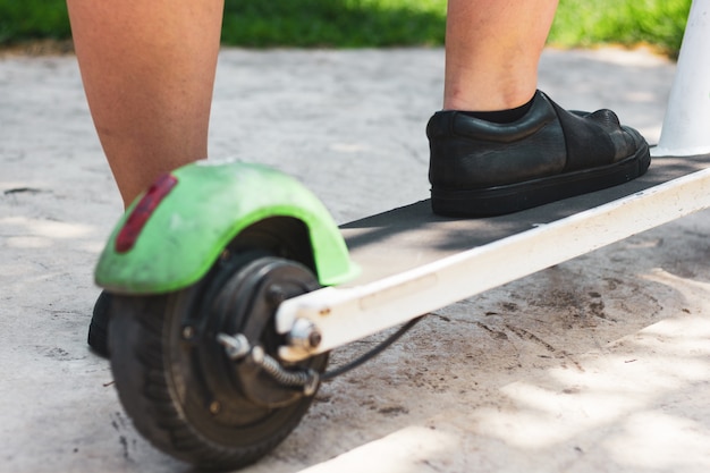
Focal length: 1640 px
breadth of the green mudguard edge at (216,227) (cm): 8
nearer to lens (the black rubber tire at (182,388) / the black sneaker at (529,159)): black rubber tire
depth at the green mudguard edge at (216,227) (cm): 137
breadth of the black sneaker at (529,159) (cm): 12
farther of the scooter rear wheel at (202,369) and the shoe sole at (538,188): shoe sole
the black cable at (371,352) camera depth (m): 1.52
